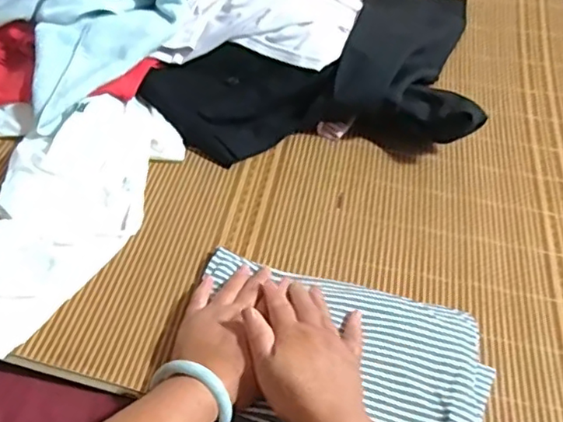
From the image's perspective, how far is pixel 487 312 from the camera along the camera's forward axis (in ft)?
2.072

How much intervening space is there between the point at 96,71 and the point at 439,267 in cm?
47.2

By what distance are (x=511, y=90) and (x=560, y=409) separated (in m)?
0.533

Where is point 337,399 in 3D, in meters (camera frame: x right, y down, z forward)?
(0.041, 0.147, 0.449)

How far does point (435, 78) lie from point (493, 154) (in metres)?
0.176

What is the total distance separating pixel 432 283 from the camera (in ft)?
2.165

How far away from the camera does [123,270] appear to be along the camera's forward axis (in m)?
0.600

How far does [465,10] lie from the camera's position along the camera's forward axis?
43.13 inches

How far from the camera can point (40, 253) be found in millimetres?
585

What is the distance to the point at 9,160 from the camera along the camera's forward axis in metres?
0.665

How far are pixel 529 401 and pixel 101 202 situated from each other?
47.8 cm

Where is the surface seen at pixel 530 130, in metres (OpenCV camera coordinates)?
(0.325, -0.098, 0.886)

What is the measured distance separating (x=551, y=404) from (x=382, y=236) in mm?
240

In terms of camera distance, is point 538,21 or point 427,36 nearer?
point 427,36

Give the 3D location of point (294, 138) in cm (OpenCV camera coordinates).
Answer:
(1.0, -8.8, 79.1)

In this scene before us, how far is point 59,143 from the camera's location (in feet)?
2.252

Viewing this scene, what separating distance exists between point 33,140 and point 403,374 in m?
0.500

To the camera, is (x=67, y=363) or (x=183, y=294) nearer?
(x=67, y=363)

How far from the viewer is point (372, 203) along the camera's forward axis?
28.88 inches

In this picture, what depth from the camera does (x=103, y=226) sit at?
631 millimetres

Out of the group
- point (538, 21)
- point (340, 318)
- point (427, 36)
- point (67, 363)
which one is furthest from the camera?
point (538, 21)

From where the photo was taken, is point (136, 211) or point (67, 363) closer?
point (67, 363)

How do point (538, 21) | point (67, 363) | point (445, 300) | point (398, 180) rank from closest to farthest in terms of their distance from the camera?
point (67, 363), point (445, 300), point (398, 180), point (538, 21)
